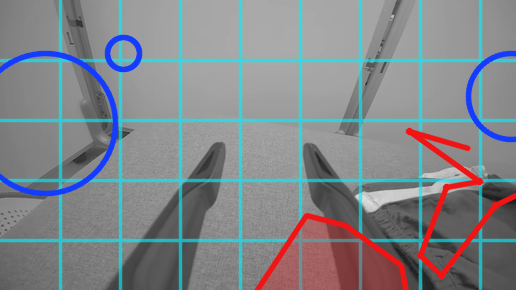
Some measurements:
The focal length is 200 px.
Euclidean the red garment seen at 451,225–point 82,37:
108 centimeters
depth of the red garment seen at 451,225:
19 centimeters
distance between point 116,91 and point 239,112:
53 centimeters
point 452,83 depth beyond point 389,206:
41 centimeters
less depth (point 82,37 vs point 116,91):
point 82,37
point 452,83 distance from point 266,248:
80 centimeters
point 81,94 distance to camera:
68 centimeters
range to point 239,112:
77 centimeters
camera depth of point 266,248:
20 centimeters
